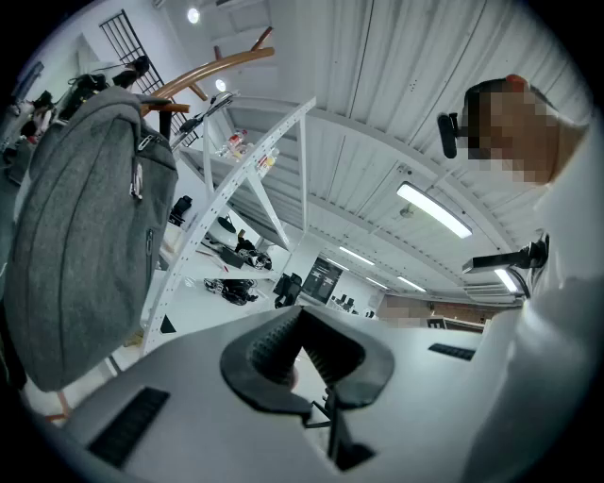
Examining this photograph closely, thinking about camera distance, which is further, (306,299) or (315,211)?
(306,299)

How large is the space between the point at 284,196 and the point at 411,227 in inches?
94.64

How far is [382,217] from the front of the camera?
2.544 m

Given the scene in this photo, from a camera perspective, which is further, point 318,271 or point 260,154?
point 318,271

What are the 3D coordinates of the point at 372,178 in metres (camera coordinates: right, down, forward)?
(1.046, -0.917, 1.873)

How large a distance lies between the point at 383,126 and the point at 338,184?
1.305 metres

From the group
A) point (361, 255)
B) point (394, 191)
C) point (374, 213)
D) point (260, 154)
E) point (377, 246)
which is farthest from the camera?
point (361, 255)

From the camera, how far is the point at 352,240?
13.305 ft

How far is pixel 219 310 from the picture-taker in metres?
0.942

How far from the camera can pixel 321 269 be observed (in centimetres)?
505.9

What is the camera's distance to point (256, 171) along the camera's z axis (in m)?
0.518

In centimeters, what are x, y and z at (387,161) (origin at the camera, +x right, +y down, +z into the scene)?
(107.4, -98.9, 148.4)

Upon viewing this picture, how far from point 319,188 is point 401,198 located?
153.7cm

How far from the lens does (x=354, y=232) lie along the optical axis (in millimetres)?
3595

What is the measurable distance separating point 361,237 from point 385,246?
0.656m

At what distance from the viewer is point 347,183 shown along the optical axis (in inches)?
88.34

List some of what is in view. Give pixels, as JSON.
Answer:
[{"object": "backpack", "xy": [80, 245]}]

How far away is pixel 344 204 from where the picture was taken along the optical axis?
9.267 feet
